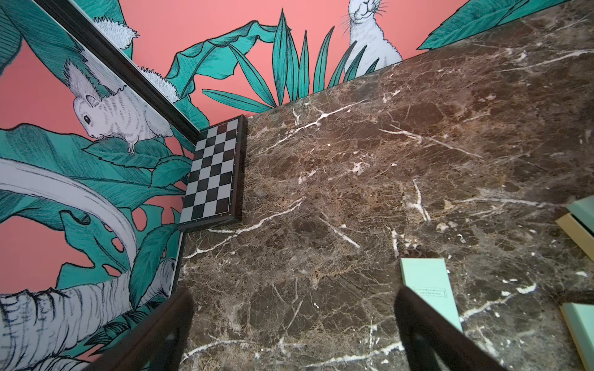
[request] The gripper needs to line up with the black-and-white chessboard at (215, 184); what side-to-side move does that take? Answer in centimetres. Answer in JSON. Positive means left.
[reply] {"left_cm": 17.6}
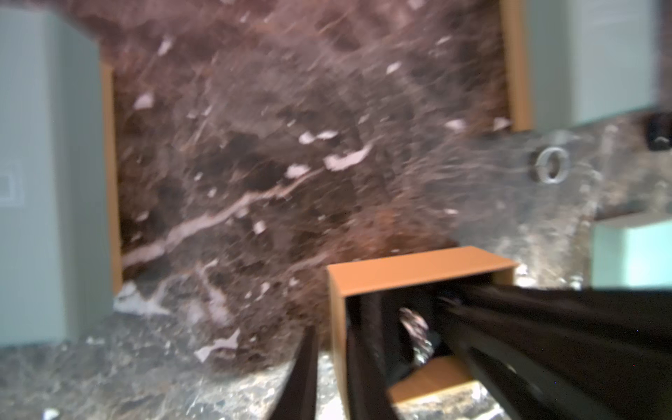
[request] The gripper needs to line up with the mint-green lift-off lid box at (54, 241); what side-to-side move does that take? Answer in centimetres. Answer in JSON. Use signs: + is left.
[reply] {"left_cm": 7.1}
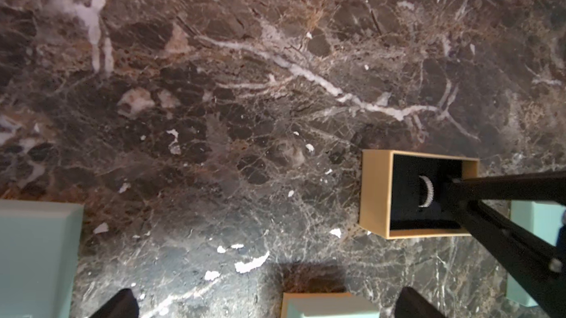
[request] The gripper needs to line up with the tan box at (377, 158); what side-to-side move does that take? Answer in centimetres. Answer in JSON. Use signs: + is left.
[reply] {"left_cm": -7.2}
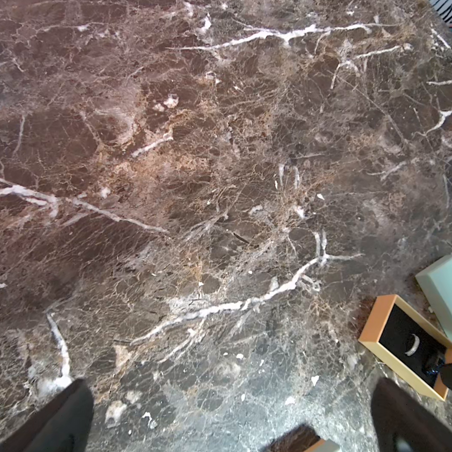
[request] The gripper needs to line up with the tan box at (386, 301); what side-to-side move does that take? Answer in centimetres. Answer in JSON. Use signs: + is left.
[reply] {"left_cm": -14.8}
